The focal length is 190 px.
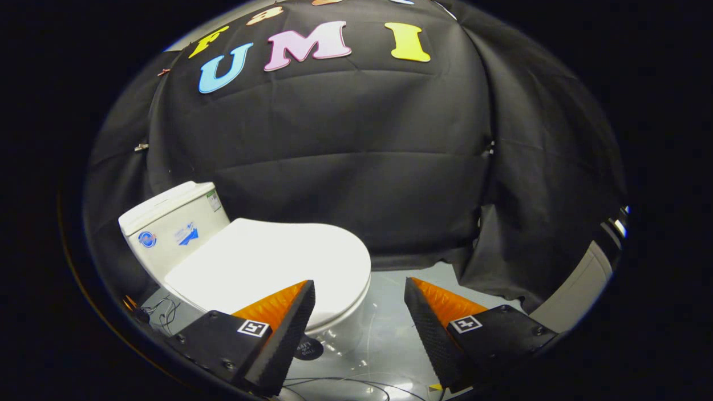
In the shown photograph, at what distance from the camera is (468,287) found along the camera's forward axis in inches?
25.53

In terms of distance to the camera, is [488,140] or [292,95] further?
[488,140]

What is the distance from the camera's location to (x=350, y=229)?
0.812 m

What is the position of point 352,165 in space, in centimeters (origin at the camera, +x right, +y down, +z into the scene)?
(-1.4, -15.0, 69.2)

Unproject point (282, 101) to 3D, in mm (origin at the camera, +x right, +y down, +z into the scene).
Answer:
(-276, -428, 569)

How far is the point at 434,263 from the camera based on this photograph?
0.843 meters

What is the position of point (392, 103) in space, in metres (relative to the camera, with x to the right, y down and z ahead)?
(0.130, -0.405, 0.587)

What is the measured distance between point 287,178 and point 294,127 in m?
0.229

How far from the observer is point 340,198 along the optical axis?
0.749 m

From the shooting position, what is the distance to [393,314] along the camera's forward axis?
59.1 centimetres

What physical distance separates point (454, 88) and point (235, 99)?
34.83 inches

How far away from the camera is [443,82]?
1.746 feet

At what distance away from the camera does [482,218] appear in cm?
74.4

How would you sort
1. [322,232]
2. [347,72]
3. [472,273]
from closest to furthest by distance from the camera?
[322,232], [347,72], [472,273]

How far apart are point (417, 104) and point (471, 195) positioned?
51.9 centimetres

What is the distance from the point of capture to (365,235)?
0.829 metres

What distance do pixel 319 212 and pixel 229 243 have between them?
42.1cm

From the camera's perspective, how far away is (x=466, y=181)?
2.380ft

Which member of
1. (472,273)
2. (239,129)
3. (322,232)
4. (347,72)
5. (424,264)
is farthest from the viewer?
(424,264)

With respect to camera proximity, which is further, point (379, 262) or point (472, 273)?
point (379, 262)

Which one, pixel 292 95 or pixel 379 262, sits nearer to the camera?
pixel 292 95

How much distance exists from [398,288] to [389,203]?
0.434m

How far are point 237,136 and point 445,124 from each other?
83.4 centimetres
